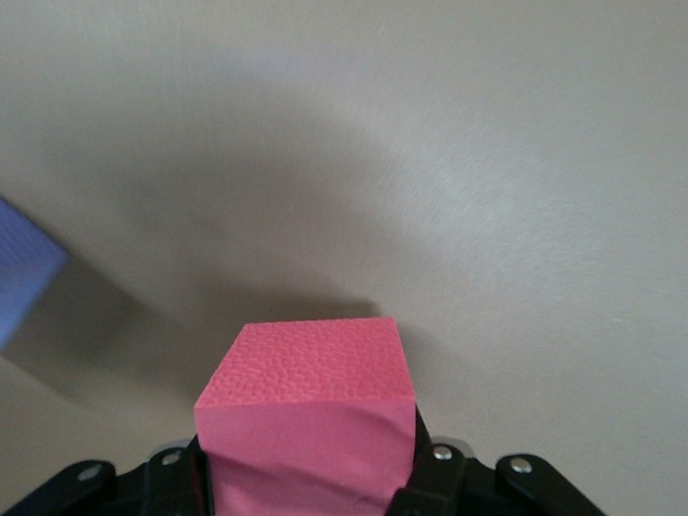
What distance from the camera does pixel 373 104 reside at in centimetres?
16.0

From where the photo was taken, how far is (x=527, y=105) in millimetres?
160

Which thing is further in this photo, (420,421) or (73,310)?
(73,310)

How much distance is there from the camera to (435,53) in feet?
0.51

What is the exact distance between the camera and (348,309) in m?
0.18

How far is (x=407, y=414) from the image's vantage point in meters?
0.12

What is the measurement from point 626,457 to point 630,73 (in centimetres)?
16.7

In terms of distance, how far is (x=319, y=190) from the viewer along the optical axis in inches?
6.59

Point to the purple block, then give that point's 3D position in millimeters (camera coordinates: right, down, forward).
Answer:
(22, 274), at (-126, 6, 160)

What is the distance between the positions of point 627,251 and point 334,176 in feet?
0.41

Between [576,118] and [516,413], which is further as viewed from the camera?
[516,413]

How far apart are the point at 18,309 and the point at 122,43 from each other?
4.61 inches

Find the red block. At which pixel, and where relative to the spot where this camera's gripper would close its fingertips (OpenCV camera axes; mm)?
(306, 413), offset (0, -17, -48)

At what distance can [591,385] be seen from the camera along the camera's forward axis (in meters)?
0.18

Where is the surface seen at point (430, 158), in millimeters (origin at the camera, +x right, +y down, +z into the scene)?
(33, -40, 164)

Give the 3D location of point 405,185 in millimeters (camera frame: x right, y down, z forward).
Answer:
(24, -30, 167)

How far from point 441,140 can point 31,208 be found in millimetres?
170

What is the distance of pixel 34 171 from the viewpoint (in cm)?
16.7

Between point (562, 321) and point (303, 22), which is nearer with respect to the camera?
point (303, 22)
